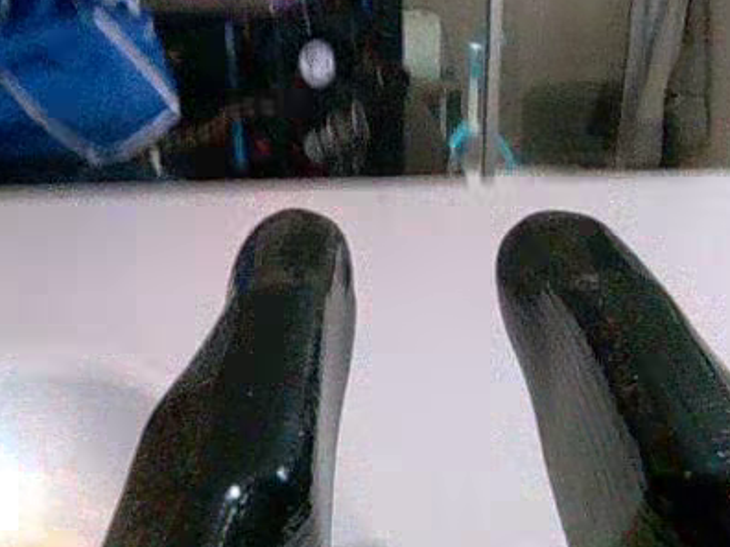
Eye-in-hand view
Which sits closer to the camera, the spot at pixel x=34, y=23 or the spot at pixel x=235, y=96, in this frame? spot at pixel x=34, y=23
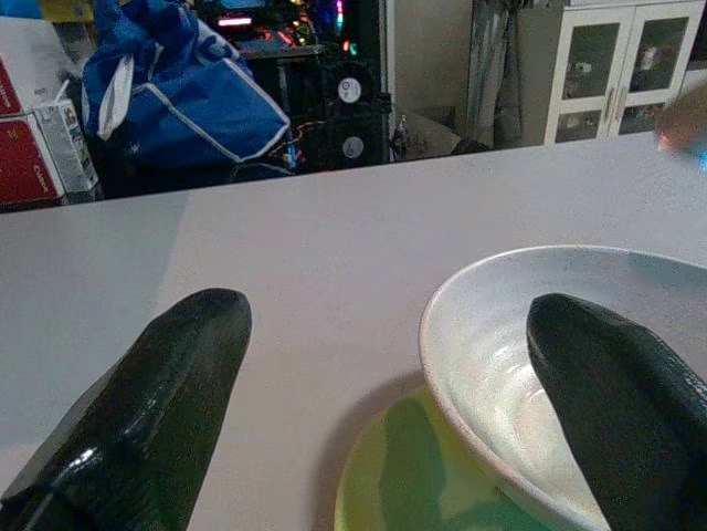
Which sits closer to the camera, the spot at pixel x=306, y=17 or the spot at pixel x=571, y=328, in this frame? spot at pixel x=571, y=328
